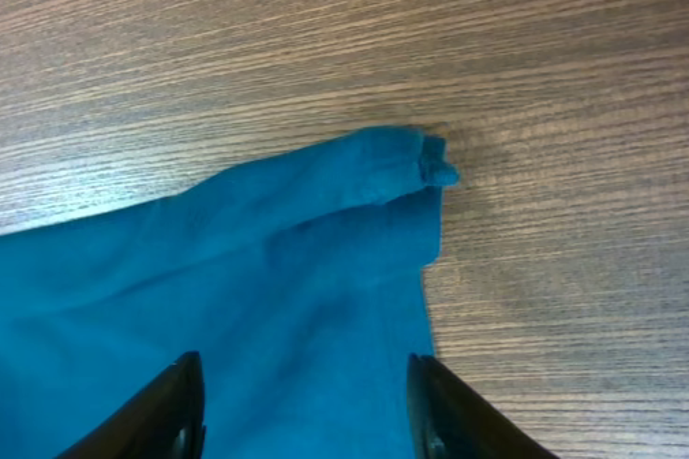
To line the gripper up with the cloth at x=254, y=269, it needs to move 1.0 in to the left.
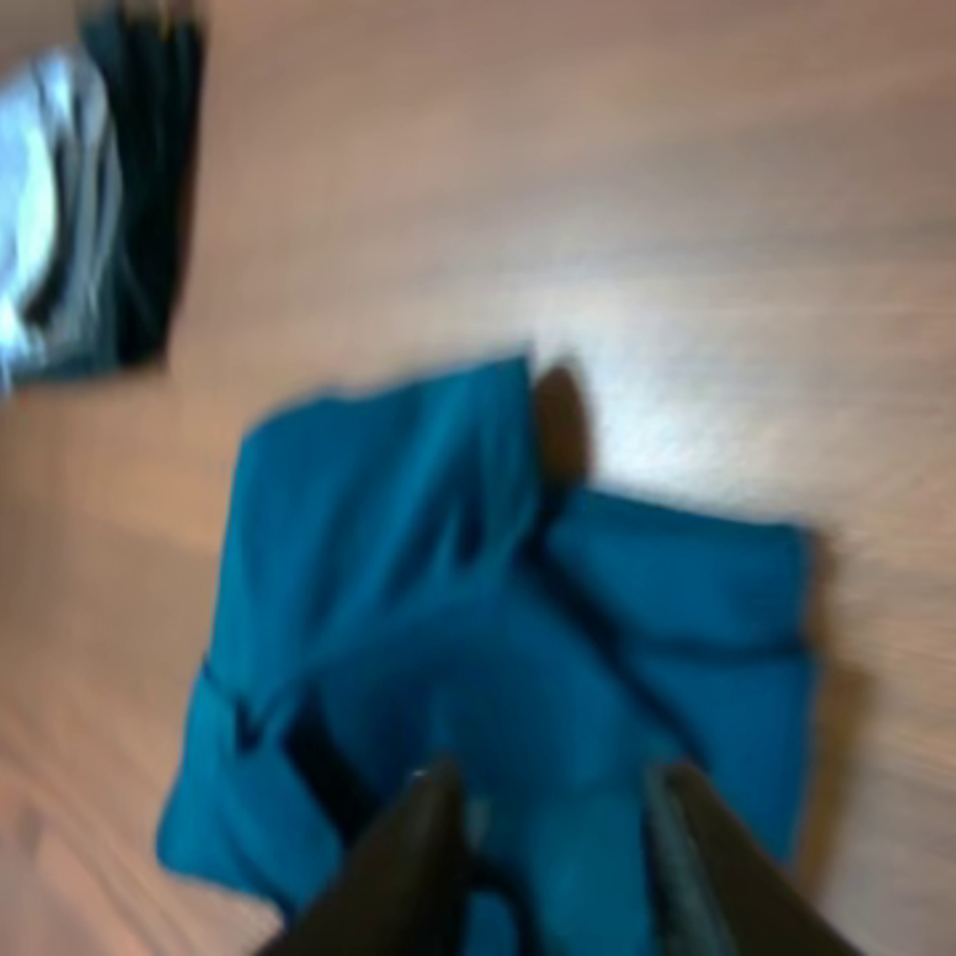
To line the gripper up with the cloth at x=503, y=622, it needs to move 1.0 in to the left.
